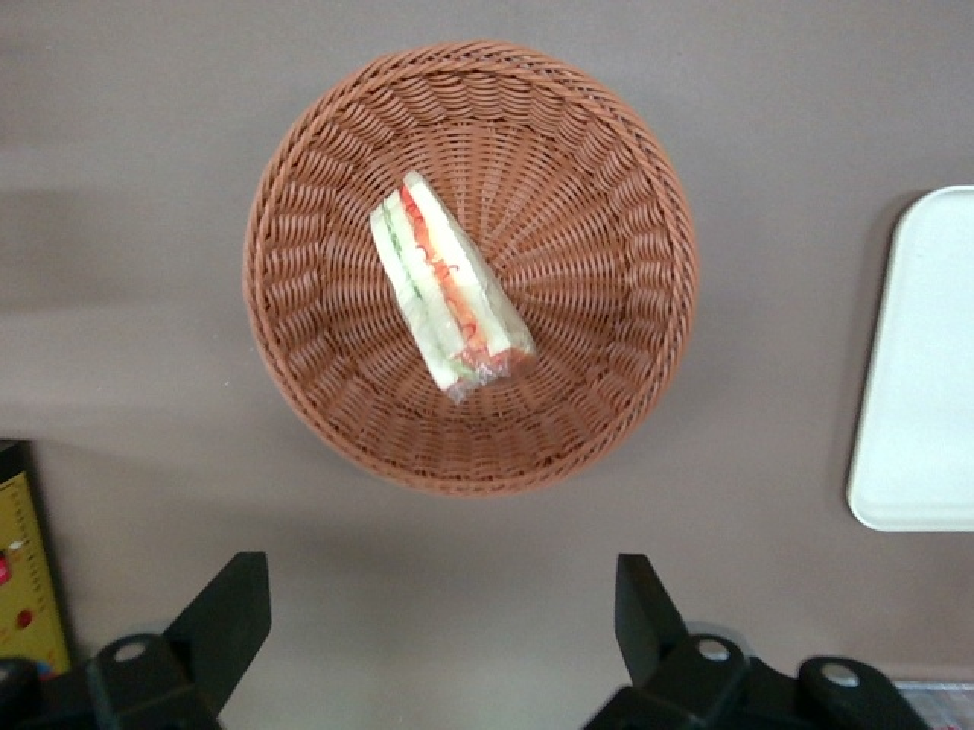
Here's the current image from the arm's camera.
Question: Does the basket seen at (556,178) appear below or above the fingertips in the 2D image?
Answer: above

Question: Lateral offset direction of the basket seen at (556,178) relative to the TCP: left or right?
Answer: right

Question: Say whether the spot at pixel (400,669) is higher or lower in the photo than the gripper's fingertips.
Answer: lower

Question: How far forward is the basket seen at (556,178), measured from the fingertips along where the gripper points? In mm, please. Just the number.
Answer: 257

